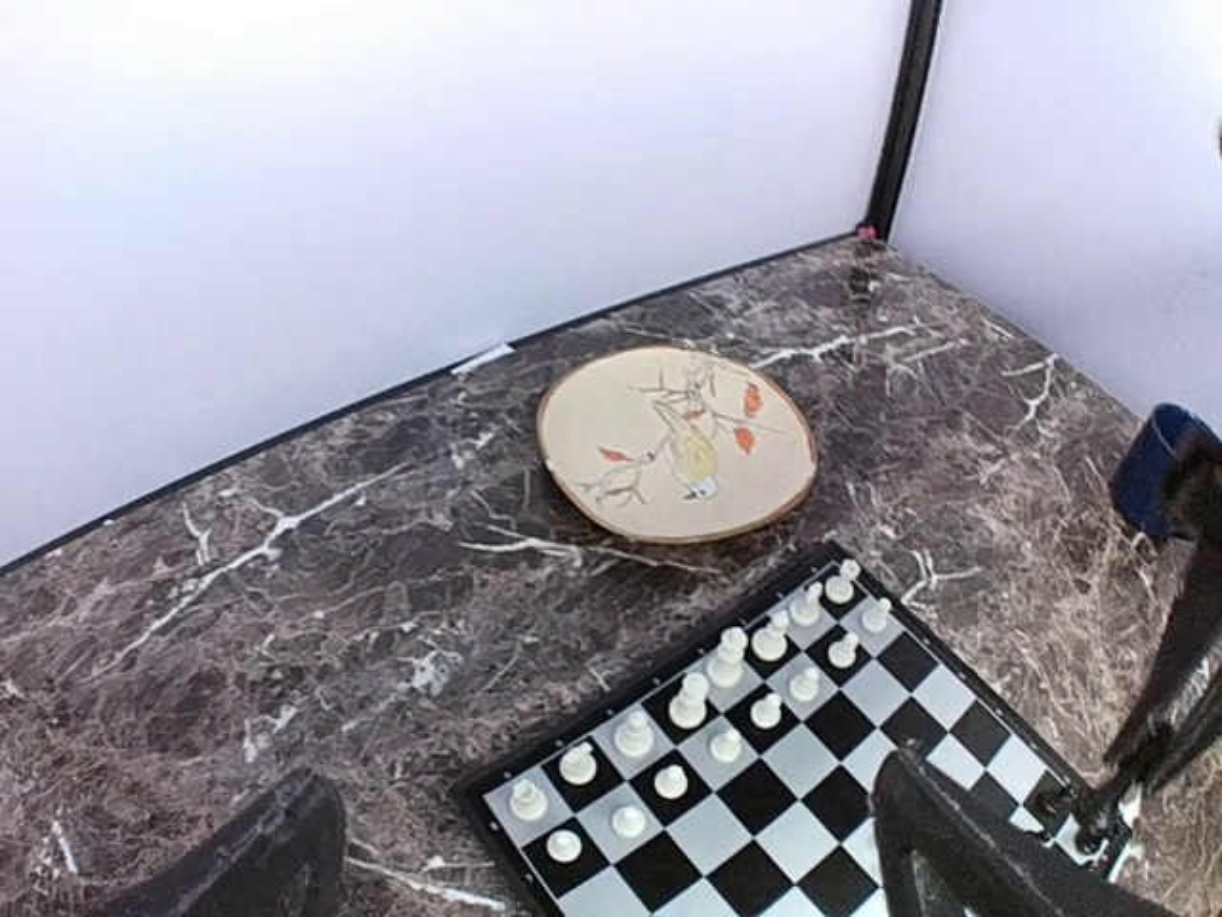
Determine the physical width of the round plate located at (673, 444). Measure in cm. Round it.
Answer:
It's about 20 cm across.
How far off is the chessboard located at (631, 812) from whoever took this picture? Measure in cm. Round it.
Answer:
It's about 29 cm away.
